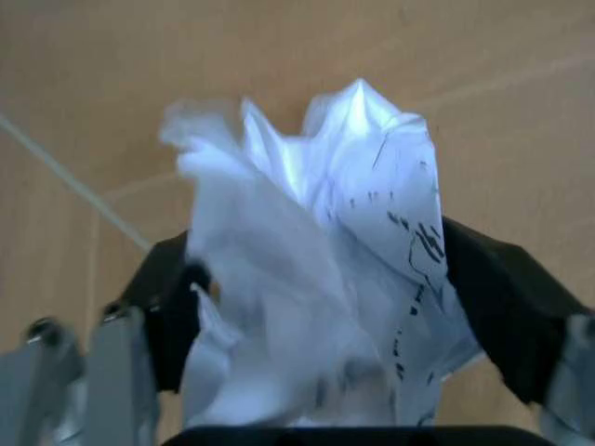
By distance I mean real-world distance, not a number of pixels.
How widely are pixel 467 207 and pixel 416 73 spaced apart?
0.08 meters

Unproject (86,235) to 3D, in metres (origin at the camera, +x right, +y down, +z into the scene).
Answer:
(-0.121, 0.004, 0.173)

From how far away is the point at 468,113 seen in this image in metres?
0.18

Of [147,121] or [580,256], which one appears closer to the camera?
[580,256]

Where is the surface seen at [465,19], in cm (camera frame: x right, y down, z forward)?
(12.1, -11.0, 21.1)

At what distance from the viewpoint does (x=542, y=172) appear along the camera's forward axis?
0.557ft

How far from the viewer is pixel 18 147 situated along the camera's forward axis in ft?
0.65

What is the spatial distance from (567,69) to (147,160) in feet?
0.90

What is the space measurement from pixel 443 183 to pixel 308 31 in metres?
0.12

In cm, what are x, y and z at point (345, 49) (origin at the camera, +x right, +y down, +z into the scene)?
(3.5, -9.2, 20.7)

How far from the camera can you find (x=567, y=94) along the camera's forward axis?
186mm

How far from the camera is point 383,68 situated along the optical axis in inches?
7.88

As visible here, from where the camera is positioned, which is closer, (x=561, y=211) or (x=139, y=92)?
(x=561, y=211)

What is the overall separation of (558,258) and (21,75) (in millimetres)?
356

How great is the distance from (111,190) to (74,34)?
12.0 cm

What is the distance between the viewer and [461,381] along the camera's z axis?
138 mm

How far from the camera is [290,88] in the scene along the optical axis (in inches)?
7.83

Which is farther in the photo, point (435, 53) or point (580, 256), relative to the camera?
point (435, 53)

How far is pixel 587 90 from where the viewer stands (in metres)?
0.19

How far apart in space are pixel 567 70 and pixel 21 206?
351 mm

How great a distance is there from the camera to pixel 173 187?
0.591 feet
